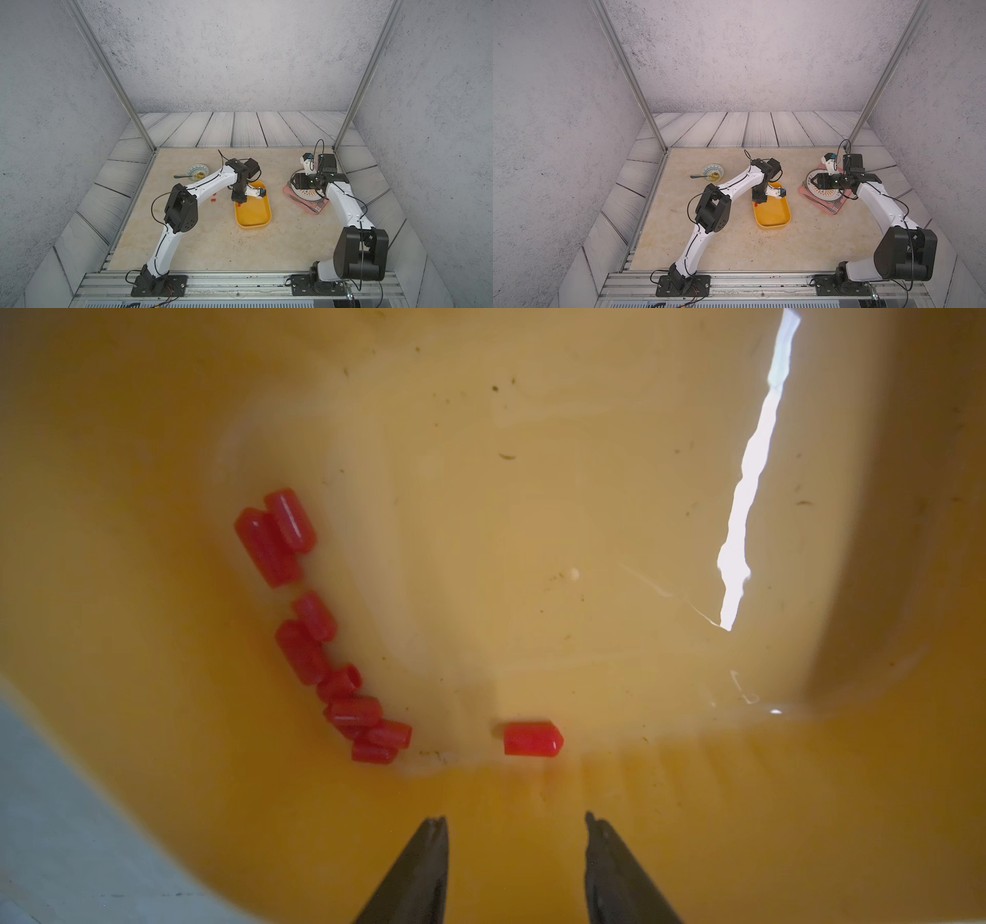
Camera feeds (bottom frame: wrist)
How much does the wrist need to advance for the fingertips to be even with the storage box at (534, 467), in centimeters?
Approximately 4.8 centimeters.
